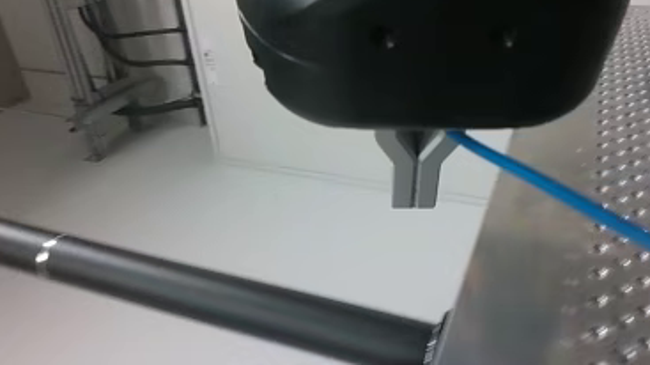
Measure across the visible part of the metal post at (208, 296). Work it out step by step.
Actual span ≈ 2.8 cm
Edges: (202, 322), (214, 272)
Span in pixels = sqrt((214 - 202)^2 + (322 - 272)^2) = 51 px
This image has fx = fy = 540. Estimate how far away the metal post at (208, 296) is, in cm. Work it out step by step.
Depth = focal length * actual span / span in pixels = 540 * 2.8 / 51 = 29.6 cm
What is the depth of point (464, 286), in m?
0.26
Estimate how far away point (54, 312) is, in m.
1.24
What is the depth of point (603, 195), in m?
0.33
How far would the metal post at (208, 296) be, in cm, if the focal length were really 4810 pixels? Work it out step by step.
Depth = focal length * actual span / span in pixels = 4810 * 2.8 / 51 = 264.1 cm
